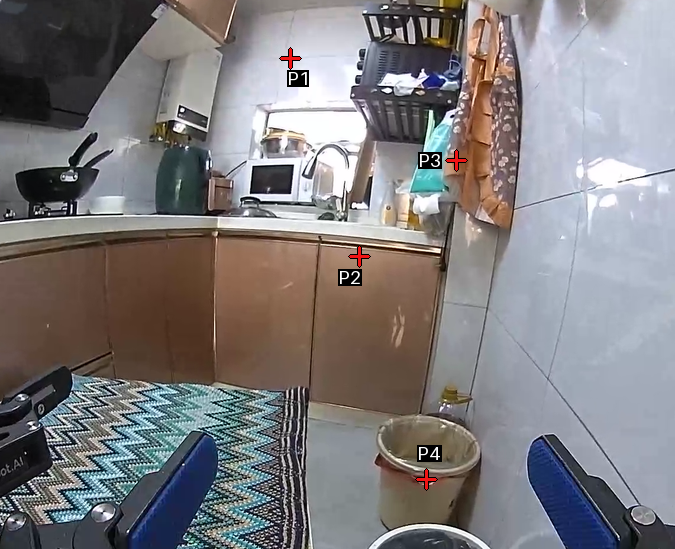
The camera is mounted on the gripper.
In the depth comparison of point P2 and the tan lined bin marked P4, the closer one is the tan lined bin marked P4.
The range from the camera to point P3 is 95 centimeters.
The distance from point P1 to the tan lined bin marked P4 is 219 centimeters.
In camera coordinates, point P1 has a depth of 191 centimeters.
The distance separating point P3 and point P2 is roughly 51 centimeters.
